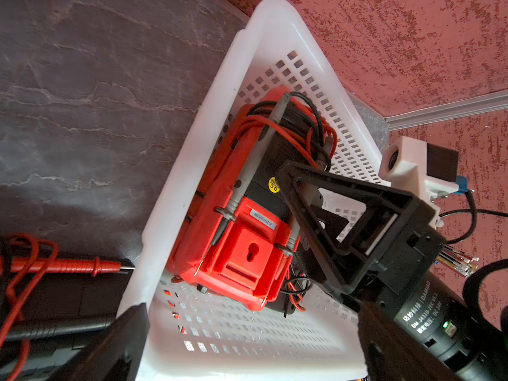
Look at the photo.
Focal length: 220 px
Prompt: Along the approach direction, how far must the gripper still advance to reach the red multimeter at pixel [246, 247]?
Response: ~6.1 cm

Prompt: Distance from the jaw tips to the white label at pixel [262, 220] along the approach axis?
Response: ~8.1 cm

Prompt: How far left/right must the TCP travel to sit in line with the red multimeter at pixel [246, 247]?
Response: 0.4 cm left

